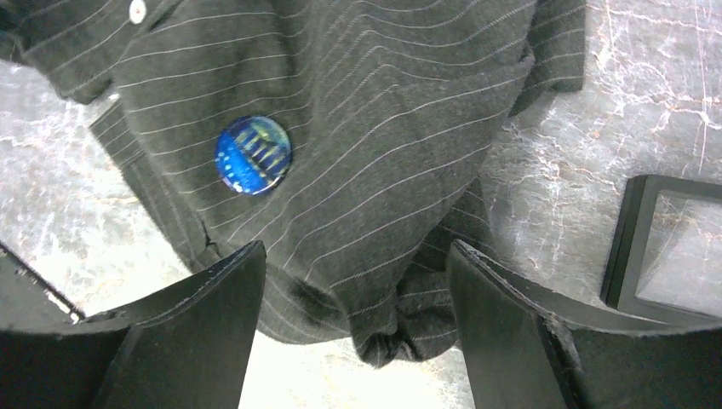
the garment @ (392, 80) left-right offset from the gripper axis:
Right: 1.5 cm.
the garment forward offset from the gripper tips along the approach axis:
5.3 cm.
